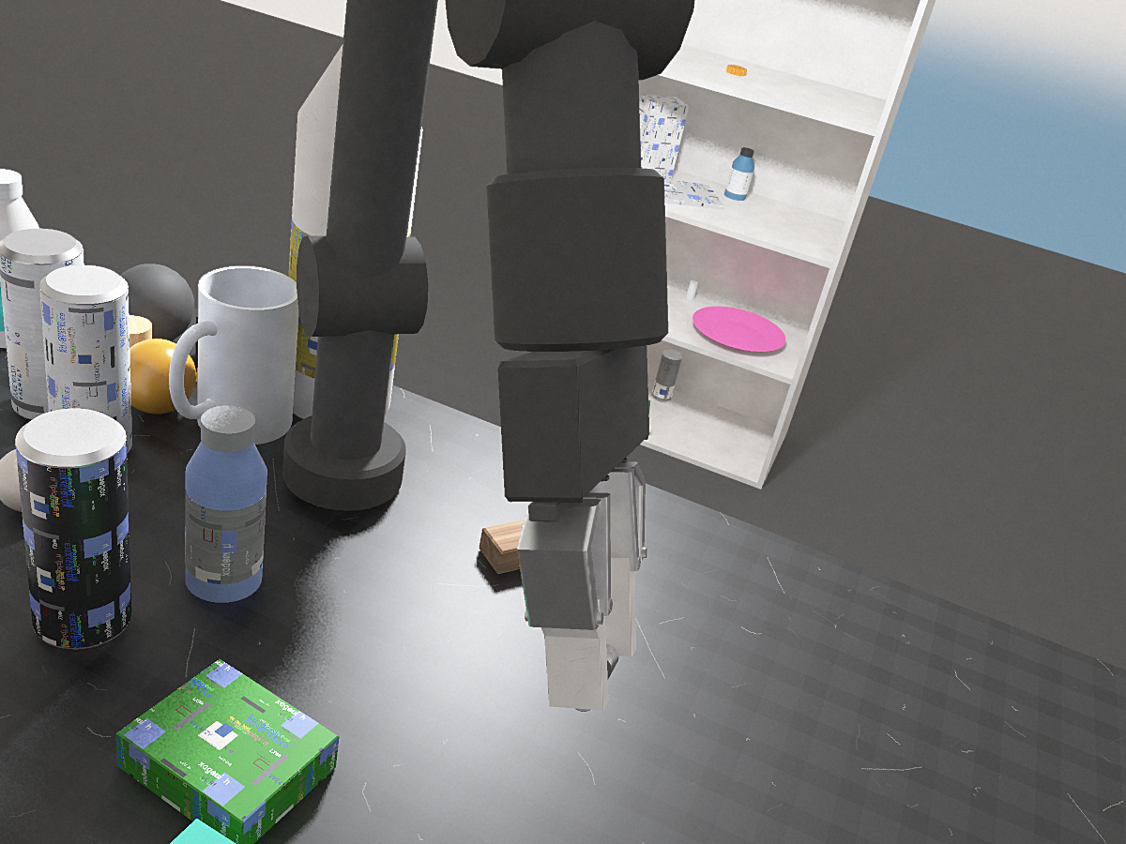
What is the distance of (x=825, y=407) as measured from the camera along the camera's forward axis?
2999 mm

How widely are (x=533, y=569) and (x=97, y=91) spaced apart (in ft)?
14.179

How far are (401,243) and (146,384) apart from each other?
0.241 meters

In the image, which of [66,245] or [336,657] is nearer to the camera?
[336,657]

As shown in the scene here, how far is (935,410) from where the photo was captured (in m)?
3.110

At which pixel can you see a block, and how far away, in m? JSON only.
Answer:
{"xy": [502, 546], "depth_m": 0.734}

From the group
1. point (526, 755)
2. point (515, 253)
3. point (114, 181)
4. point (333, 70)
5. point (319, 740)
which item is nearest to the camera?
point (515, 253)

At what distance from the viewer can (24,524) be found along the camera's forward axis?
22.68 inches

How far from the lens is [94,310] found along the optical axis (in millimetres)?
693

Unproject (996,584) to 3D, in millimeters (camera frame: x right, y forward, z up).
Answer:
(969, 2422, -364)

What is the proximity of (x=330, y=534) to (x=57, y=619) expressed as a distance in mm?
191

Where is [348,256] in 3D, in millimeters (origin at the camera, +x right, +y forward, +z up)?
(-135, 680, 104)

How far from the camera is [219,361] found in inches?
30.61

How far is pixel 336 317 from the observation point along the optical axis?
2.256 ft

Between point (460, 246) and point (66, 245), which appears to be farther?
point (460, 246)

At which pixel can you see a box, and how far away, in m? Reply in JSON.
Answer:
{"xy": [227, 753], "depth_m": 0.543}

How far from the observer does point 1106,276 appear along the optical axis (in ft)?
14.598

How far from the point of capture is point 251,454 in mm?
633

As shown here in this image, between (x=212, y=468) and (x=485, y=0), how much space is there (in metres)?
0.350
